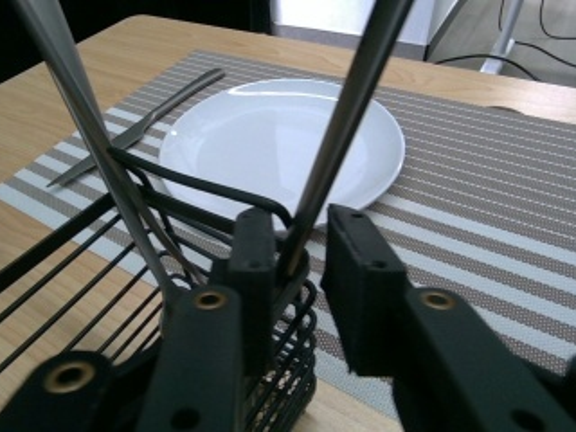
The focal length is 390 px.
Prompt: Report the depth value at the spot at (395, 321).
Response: 74mm

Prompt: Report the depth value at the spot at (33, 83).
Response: 465mm

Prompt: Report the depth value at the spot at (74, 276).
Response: 265mm

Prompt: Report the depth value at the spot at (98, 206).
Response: 143mm

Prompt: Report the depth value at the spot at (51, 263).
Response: 274mm

